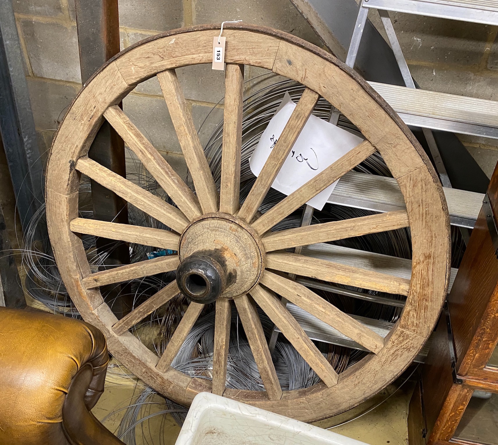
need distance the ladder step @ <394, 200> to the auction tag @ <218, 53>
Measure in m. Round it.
Around 0.5 meters, point to point.
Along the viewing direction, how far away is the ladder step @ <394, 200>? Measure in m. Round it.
It's roughly 1.5 meters from the lens.
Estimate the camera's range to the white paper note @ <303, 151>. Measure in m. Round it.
The white paper note @ <303, 151> sits about 1.5 meters away.
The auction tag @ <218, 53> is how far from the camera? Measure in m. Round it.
I'd say 1.4 meters.
